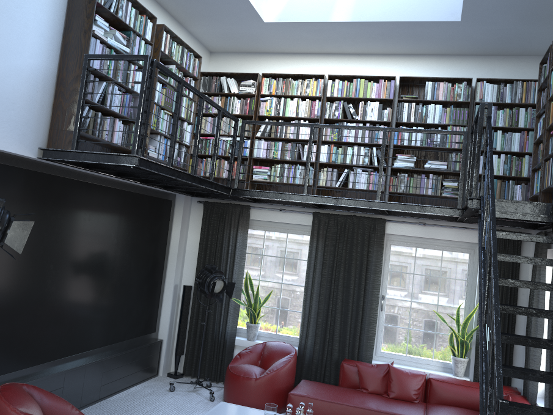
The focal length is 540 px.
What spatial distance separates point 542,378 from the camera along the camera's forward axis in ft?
10.8

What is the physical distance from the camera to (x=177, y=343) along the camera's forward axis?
7243 mm

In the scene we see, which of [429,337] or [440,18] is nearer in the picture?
[440,18]

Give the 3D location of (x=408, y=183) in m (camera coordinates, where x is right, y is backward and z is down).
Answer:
(1.60, -6.57, -0.30)

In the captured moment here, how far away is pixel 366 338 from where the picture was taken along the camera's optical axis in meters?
6.69

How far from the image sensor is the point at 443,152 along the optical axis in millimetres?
6741

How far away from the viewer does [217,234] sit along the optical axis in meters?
7.34

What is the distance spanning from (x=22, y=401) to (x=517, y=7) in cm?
556

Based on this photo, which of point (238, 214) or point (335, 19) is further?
point (238, 214)

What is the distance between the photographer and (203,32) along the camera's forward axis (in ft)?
22.8

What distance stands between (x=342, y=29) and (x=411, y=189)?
2.08 metres

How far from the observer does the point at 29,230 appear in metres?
3.28

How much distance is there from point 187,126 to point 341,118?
77.1 inches

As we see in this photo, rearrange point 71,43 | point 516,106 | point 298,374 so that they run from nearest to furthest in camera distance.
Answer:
point 71,43 → point 516,106 → point 298,374

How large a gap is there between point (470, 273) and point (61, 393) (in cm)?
478

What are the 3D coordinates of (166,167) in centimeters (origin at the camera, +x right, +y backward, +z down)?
(-99, -487, -36)

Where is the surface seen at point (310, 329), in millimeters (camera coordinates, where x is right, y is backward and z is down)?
(432, -6884, 1535)

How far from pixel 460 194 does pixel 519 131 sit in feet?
4.47

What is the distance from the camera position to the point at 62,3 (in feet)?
15.3

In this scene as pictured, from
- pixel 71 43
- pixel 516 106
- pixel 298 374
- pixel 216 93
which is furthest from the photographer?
pixel 216 93

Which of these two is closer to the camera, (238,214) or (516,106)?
(516,106)

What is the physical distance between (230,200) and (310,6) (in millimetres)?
2750

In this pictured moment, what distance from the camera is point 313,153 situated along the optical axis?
22.7 feet
